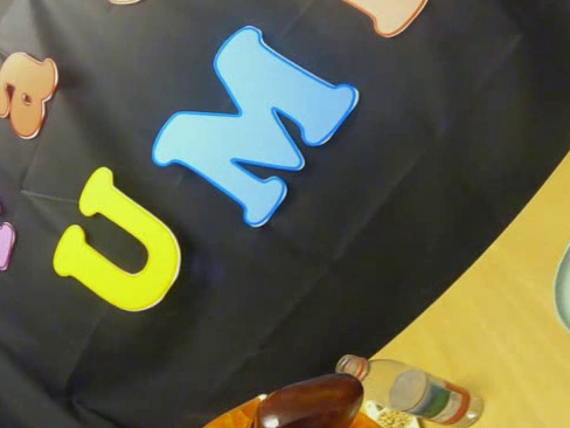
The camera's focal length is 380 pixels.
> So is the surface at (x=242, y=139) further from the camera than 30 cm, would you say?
Yes
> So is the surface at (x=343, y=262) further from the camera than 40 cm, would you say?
Yes
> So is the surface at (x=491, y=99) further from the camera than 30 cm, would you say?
Yes
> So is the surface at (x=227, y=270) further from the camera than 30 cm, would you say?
Yes
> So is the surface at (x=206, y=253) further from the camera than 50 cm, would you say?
Yes
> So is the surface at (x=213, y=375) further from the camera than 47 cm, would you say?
Yes
